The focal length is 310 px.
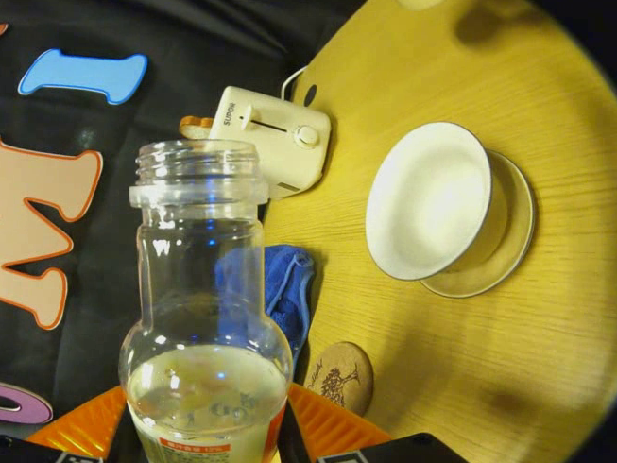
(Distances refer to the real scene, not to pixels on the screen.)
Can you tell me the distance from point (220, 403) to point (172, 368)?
1.9 centimetres

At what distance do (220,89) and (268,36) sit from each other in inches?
7.99

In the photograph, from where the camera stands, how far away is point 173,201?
0.07 metres

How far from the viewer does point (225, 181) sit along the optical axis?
0.08 metres

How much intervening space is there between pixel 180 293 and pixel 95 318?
47.8 centimetres

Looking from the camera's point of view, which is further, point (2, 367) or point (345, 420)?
point (2, 367)

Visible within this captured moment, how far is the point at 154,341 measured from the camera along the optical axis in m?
0.07

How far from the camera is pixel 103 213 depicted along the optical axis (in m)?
0.42

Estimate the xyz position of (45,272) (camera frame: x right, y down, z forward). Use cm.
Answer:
(-42.8, 7.2, 35.5)

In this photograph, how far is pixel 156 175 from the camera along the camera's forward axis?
7.1 cm

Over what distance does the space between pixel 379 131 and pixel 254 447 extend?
0.994 feet

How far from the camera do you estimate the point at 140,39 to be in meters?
0.46

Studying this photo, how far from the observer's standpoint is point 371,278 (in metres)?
0.25

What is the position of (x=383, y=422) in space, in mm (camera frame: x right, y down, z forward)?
(62, 137, 160)

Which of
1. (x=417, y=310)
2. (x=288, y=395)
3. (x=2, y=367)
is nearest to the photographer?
(x=288, y=395)

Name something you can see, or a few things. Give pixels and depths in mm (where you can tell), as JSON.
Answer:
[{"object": "teacup", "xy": [430, 198]}, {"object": "water bottle", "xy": [202, 308]}, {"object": "small round coaster", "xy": [340, 377], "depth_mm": 214}, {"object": "thin round saucer", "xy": [507, 237]}]

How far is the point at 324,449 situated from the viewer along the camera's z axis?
0.07 meters
